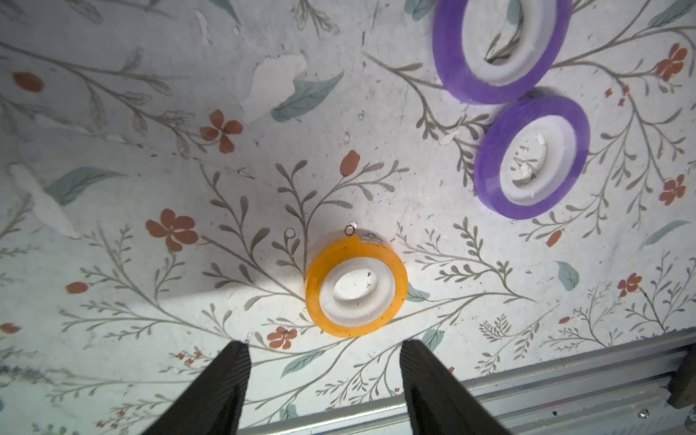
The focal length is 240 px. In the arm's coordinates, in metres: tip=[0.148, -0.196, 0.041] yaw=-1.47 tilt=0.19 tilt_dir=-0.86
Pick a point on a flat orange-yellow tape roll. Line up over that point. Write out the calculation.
Flat orange-yellow tape roll: pixel (312, 294)
Spot straight below the gripper: (320, 293)
Gap right in the image ≈ -0.004 m
Gap up in the image ≈ 0.000 m
Image right, in the arm's axes = (cos(yaw), sin(yaw)) = (cos(-1.47), sin(-1.47)) = (0.101, -0.995)
Image up, in the arm's axes = (-sin(yaw), cos(yaw)) = (0.995, 0.101)
Move = gap right × image right + gap up × image up = -0.004 × (0.101, -0.995) + 0.000 × (0.995, 0.101) = (0.000, 0.004) m
Target = tip + move = (0.148, -0.196) + (0.000, 0.004) = (0.148, -0.192) m
Length of the move = √(0.000² + 0.004²) = 0.004 m
Lined up to begin with (within 0.02 m)? 0.004 < 0.02, so yes
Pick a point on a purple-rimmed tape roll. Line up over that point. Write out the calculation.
Purple-rimmed tape roll: pixel (448, 57)
Spot straight below the gripper: (320, 293)
Gap right in the image ≈ 0.056 m
Gap up in the image ≈ 0.103 m
Image right, in the arm's axes = (cos(yaw), sin(yaw)) = (cos(-1.47), sin(-1.47)) = (0.101, -0.995)
Image up, in the arm's axes = (-sin(yaw), cos(yaw)) = (0.995, 0.101)
Move = gap right × image right + gap up × image up = 0.056 × (0.101, -0.995) + 0.103 × (0.995, 0.101) = (0.108, -0.045) m
Target = tip + move = (0.148, -0.196) + (0.108, -0.045) = (0.256, -0.241) m
Length of the move = √(0.108² + (-0.045)²) = 0.117 m
Lined up to begin with (within 0.02 m)? 0.117 ≥ 0.02, so no
